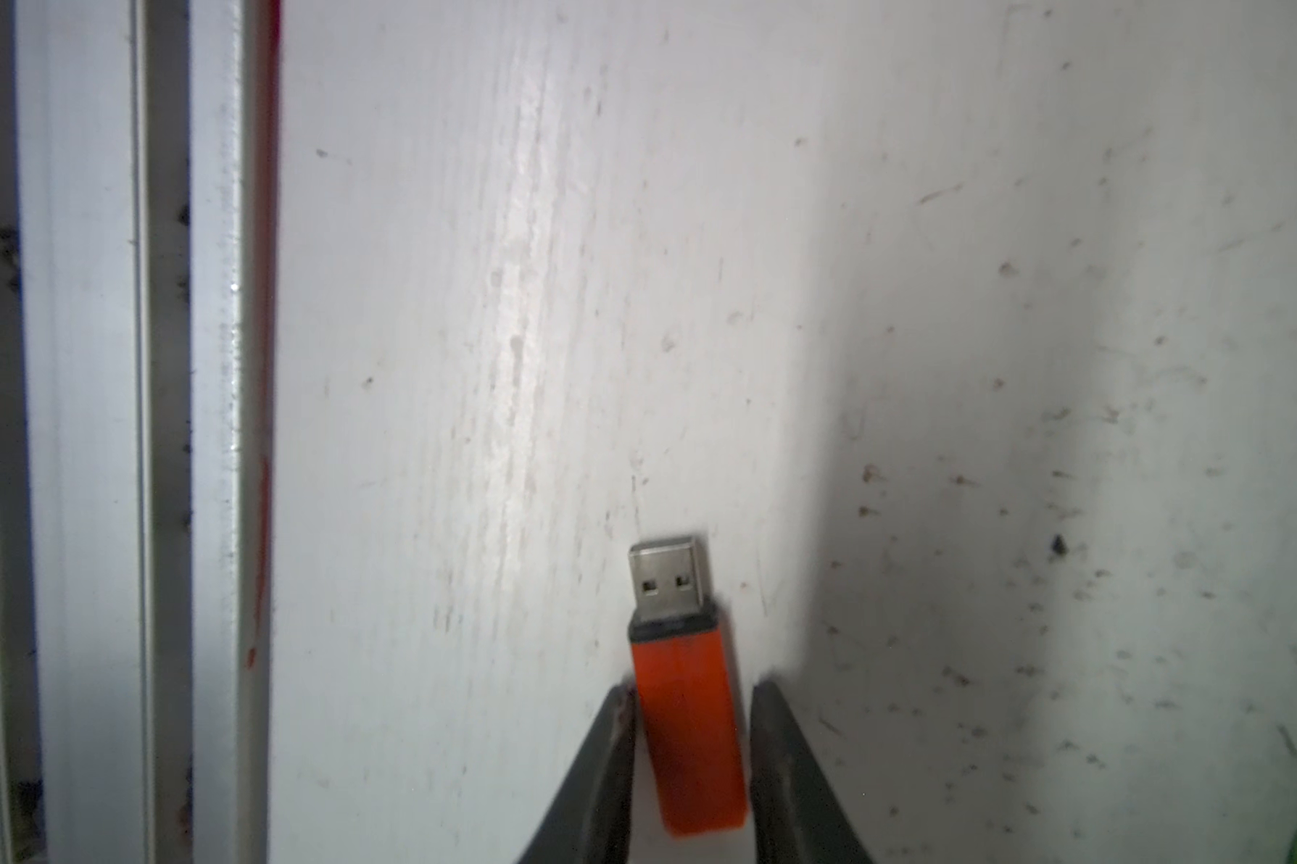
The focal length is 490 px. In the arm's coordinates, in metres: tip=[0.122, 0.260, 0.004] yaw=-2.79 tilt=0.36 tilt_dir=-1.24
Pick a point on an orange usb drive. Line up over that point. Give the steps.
Orange usb drive: at (689, 723)
Where the gripper would land: (694, 709)
Error right in the picture ≈ -0.002 m
Error up in the picture ≈ 0.001 m
Picture right, in the arm's axes = (cos(yaw), sin(yaw)) = (cos(-2.79), sin(-2.79)) = (-0.939, -0.344)
Picture up, in the arm's axes = (-sin(yaw), cos(yaw)) = (0.344, -0.939)
Move = error right × picture right + error up × picture up = -0.002 × (-0.939, -0.344) + 0.001 × (0.344, -0.939) = (0.002, 0.000) m
New position = tip + move = (0.122, 0.260) + (0.002, 0.000) = (0.124, 0.260) m
Distance to move = √(0.002² + 0.000²) = 0.002 m
Lined up to begin with (within 0.02 m)? 0.002 < 0.02, so yes
